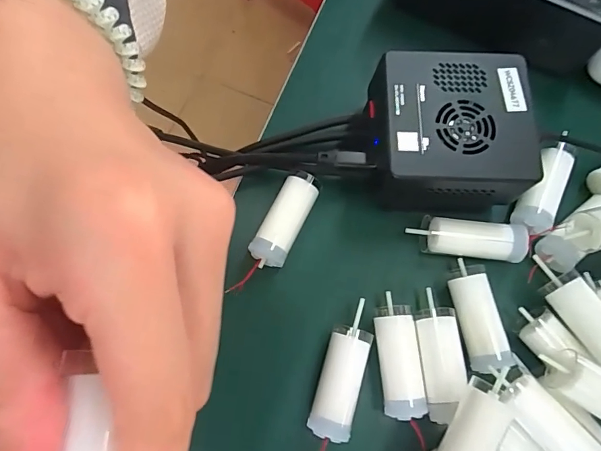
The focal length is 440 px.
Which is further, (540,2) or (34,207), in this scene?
(540,2)

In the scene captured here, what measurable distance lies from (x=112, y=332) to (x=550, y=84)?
31.7 cm

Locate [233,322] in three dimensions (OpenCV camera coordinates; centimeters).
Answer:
(-3.9, 5.5, 24.8)

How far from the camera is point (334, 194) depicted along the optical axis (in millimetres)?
262

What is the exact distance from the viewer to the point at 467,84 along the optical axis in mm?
229

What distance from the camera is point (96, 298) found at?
0.081m

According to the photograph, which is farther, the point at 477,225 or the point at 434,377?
the point at 477,225

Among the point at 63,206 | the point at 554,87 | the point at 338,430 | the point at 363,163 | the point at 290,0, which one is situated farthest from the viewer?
the point at 290,0

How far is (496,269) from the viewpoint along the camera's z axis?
24.8 centimetres

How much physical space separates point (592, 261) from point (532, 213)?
0.039 metres

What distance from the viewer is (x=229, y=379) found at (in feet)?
0.792

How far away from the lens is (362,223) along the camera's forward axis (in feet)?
0.850

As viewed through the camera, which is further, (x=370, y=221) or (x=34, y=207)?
(x=370, y=221)

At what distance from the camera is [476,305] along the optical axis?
229 mm

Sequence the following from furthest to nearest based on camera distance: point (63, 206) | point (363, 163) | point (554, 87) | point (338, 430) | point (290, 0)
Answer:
1. point (290, 0)
2. point (554, 87)
3. point (363, 163)
4. point (338, 430)
5. point (63, 206)

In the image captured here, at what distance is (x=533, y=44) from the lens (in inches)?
10.99

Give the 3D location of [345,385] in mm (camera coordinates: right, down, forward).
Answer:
(22, 78, 215)

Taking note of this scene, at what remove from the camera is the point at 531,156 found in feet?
0.713

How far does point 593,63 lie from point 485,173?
0.433 feet

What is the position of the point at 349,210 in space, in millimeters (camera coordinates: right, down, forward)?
(29, -9, 261)

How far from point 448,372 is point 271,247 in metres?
0.109

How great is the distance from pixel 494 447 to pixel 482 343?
5.1 cm

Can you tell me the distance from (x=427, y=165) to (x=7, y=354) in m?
0.185
